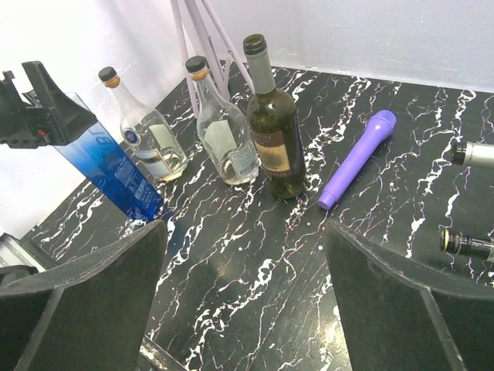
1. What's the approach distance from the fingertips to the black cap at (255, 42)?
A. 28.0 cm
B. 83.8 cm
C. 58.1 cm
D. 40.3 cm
A. 28.0 cm
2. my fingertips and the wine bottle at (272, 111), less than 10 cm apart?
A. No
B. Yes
A. No
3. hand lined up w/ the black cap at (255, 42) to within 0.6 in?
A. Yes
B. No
B. No
